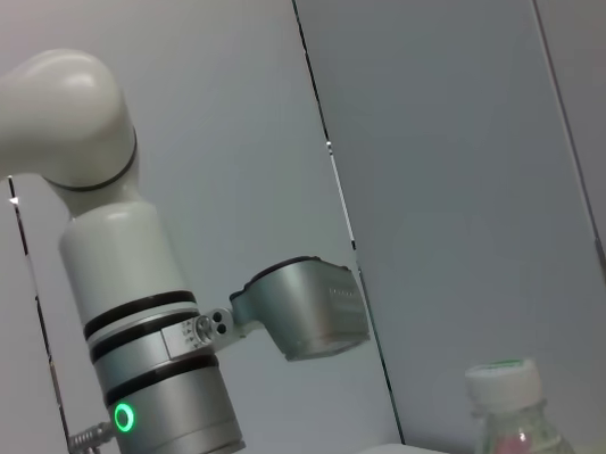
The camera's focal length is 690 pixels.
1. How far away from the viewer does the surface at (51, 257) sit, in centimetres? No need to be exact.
Close to 80 centimetres.
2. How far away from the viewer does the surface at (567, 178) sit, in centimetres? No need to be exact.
Close to 60 centimetres.
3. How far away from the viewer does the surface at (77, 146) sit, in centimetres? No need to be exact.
Close to 36 centimetres.
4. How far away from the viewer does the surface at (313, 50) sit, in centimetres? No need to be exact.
Close to 95 centimetres.
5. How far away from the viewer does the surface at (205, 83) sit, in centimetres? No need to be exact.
Close to 90 centimetres.
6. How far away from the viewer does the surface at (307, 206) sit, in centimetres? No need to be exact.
Close to 93 centimetres.
